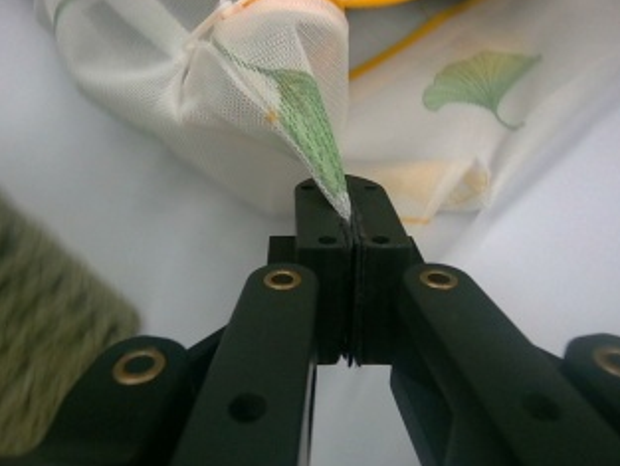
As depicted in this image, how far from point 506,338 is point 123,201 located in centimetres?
15.3

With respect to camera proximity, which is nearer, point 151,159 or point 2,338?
point 2,338

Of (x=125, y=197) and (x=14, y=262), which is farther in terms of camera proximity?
(x=125, y=197)

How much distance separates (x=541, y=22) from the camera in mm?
199

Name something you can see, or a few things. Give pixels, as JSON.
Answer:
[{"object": "mesh fabric", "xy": [286, 104]}]

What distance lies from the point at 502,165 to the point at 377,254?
0.119 m

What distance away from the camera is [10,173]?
0.592 ft

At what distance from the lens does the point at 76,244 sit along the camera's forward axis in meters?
0.161

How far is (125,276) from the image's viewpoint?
0.153 meters

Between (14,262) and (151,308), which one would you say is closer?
(14,262)

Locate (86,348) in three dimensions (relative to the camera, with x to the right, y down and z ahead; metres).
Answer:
(-0.064, 0.033, 0.122)

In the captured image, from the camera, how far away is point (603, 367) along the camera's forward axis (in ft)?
0.180

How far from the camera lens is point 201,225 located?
0.536 feet

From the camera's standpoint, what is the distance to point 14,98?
20.4 centimetres

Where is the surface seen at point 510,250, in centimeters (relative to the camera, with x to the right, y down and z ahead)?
(7.2, 0.6, 15.5)

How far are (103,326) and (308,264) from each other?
75 mm

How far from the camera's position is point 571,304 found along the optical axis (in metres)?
0.144

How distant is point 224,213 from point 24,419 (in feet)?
0.291
